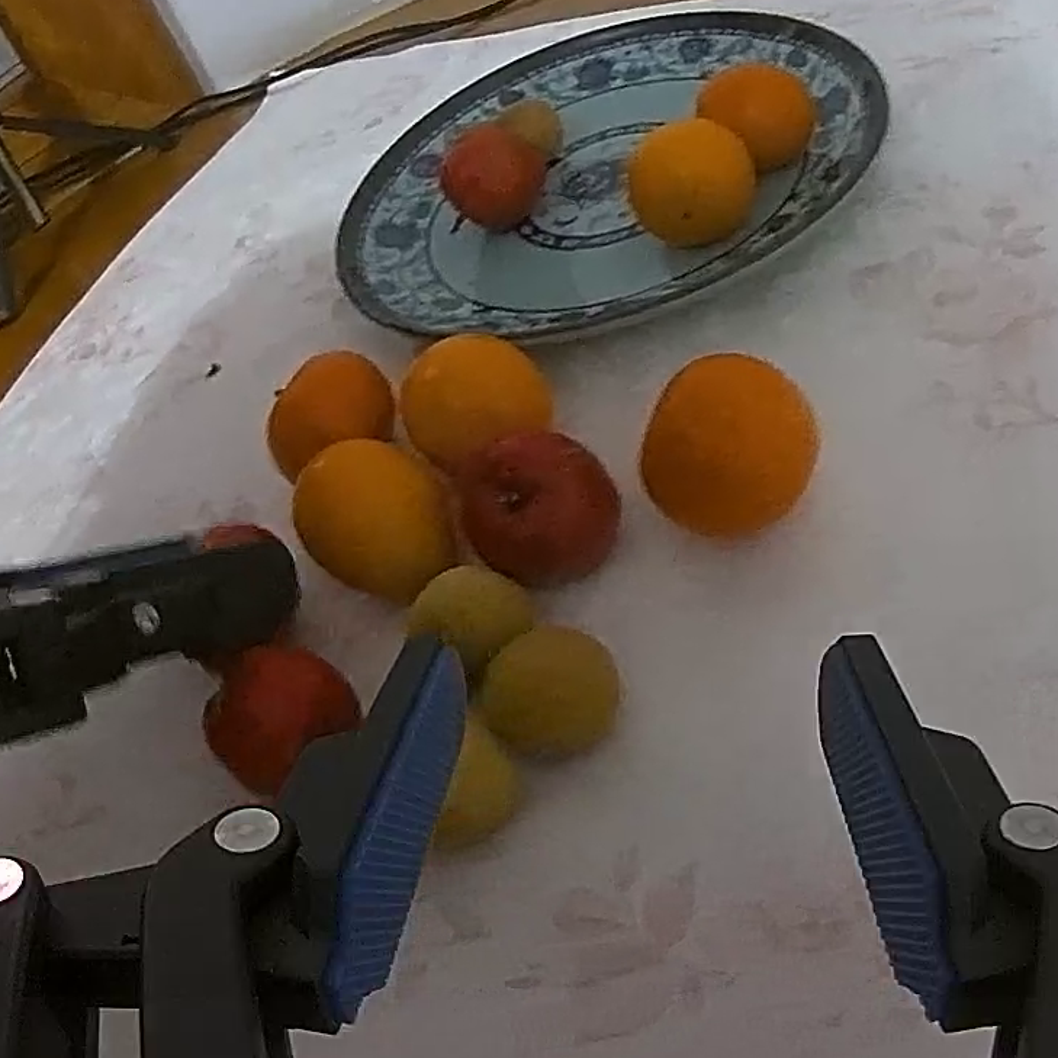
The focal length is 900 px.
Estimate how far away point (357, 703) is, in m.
0.163
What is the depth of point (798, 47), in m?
0.280
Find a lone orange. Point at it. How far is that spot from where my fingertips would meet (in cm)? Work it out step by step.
Where the fingertips would meet: pixel (650, 676), depth ≈ 12.9 cm
Lone orange: pixel (730, 446), depth ≈ 16.1 cm
Ahead = object depth - fingertip depth = 16.1 - 12.9 = 3.2 cm
Right of the fingertips ≈ 1.5 cm
Down from the fingertips ≈ -3.4 cm
Distance = √(ahead² + right² + down²) = √(3.2² + 1.5² + (-3.4)²) = 4.9 cm
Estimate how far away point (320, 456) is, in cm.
18.7
